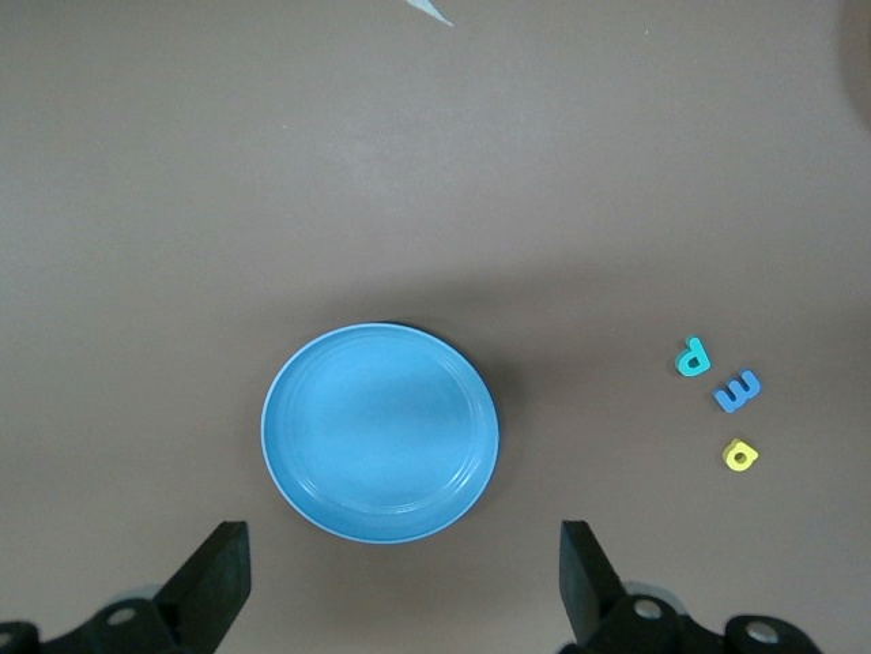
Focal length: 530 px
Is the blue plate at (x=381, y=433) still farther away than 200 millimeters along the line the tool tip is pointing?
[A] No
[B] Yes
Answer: B
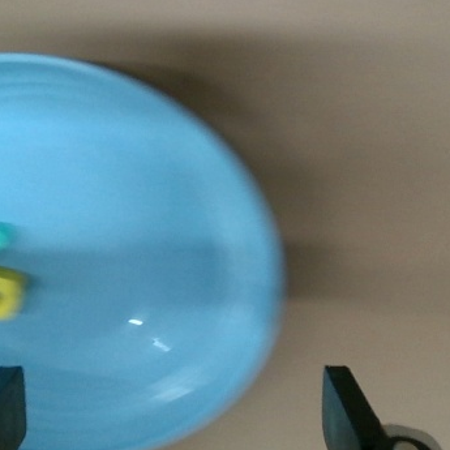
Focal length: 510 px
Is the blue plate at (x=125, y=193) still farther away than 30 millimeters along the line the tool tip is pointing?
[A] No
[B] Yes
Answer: B
